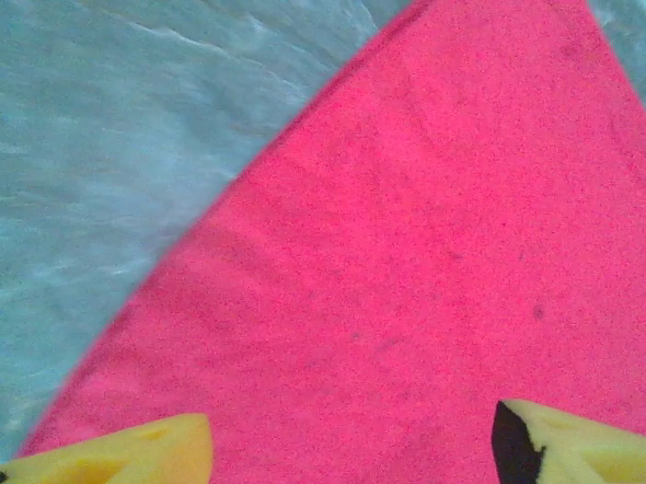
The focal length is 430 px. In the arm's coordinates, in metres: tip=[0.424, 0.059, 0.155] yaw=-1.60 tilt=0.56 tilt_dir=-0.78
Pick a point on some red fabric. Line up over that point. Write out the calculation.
Red fabric: pixel (468, 232)
Spot straight below the gripper: (245, 319)
Offset right in the image ≈ 0.140 m
Offset up in the image ≈ 0.044 m
Image right, in the arm's axes = (cos(yaw), sin(yaw)) = (cos(-1.60), sin(-1.60)) = (-0.029, -1.000)
Image up, in the arm's axes = (-sin(yaw), cos(yaw)) = (1.000, -0.029)
Move = offset right · image right + offset up · image up = 0.140 · (-0.029, -1.000) + 0.044 · (1.000, -0.029) = (0.040, -0.141) m
Goal = tip + move = (0.424, 0.059) + (0.040, -0.141) = (0.464, -0.082) m
Length of the move = √(0.040² + (-0.141)²) = 0.147 m
Lined up to begin with (within 0.02 m)? 0.147 ≥ 0.02, so no
